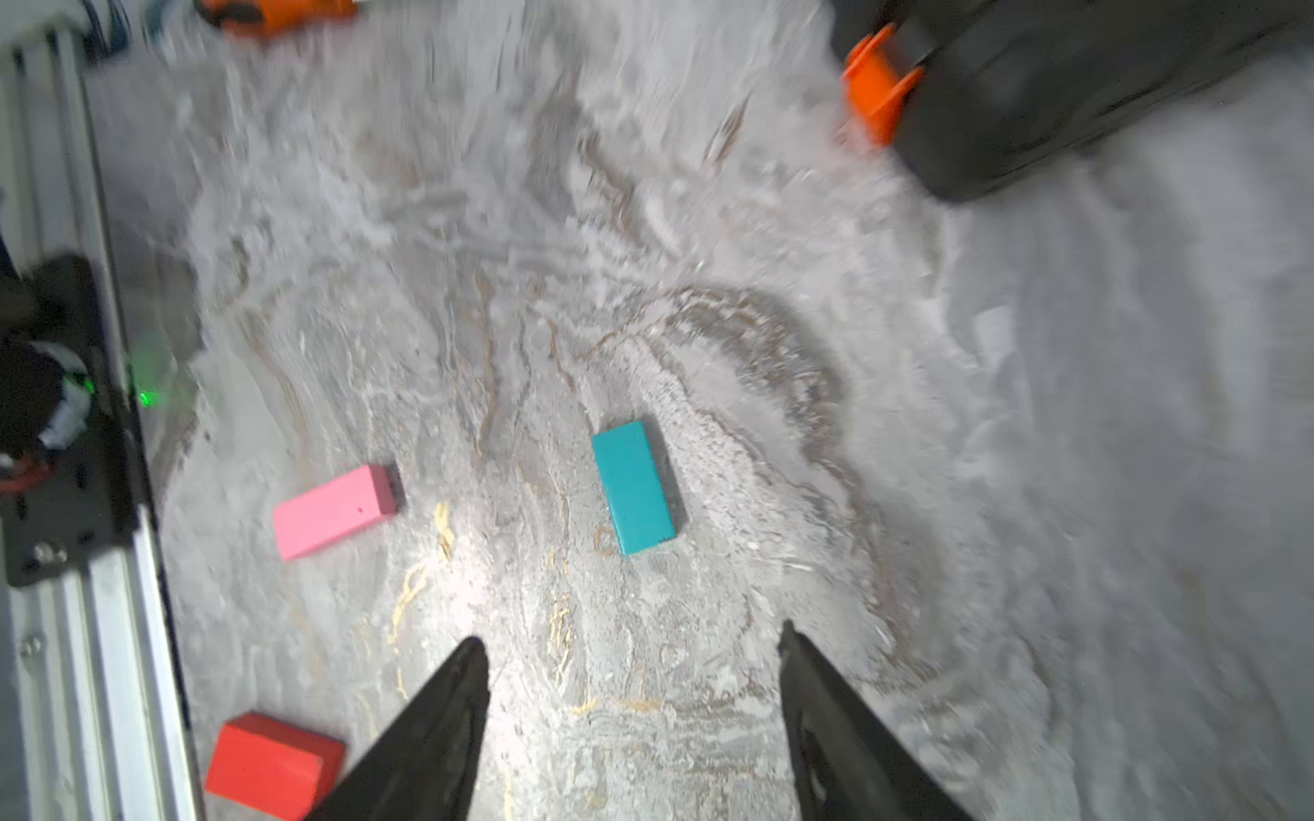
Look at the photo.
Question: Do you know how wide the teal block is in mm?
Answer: 30

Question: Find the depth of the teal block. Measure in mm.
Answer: 235

